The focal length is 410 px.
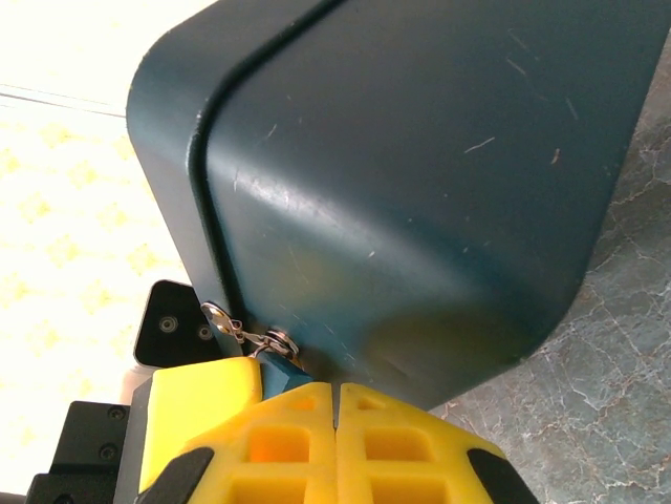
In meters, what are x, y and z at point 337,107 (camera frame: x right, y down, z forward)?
(0.000, -0.022, 0.065)

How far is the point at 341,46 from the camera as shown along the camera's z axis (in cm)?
7.3

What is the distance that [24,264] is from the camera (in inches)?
26.08

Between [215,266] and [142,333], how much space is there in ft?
0.368

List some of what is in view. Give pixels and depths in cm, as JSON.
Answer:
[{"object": "padlock", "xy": [276, 368], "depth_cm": 11.3}, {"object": "blue box", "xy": [419, 189], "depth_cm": 6.0}]

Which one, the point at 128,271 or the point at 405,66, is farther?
the point at 128,271

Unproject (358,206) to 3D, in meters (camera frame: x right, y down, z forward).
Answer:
(0.003, -0.006, 0.060)

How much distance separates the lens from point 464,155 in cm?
6.4

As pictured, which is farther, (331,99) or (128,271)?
(128,271)

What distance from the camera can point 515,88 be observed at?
0.074 metres

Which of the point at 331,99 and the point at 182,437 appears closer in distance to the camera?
the point at 331,99

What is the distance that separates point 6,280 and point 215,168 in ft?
2.560

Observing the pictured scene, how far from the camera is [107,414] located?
0.157m

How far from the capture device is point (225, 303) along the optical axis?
11.5cm

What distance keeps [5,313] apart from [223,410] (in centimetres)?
72.3

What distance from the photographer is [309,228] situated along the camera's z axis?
64 millimetres

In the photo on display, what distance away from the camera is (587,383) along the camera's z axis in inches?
6.03

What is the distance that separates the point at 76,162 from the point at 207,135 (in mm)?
816
